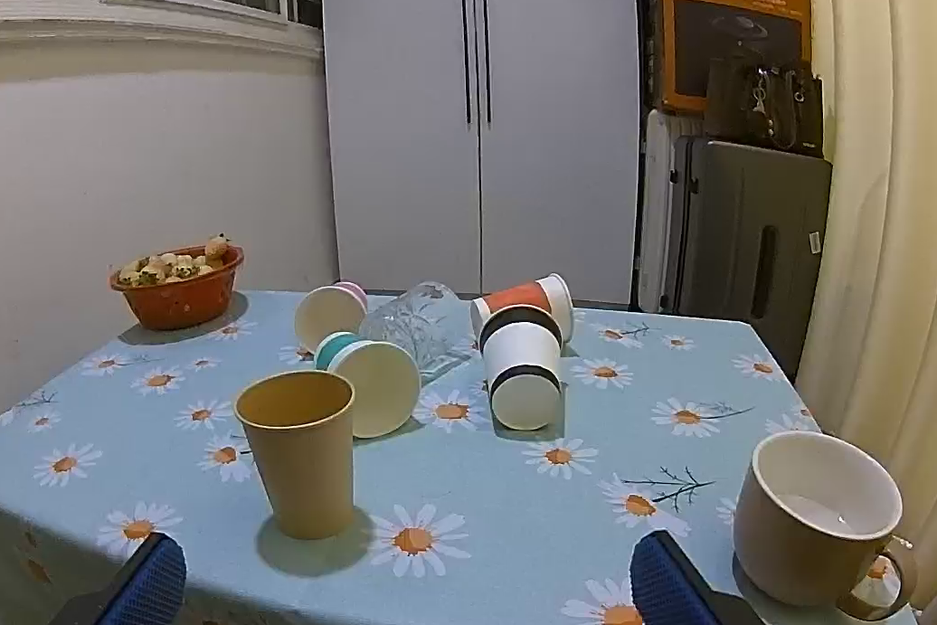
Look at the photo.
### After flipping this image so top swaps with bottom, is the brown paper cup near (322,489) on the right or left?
left

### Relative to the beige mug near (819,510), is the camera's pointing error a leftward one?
yes

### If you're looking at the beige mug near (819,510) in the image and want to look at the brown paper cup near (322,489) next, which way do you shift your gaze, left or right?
left

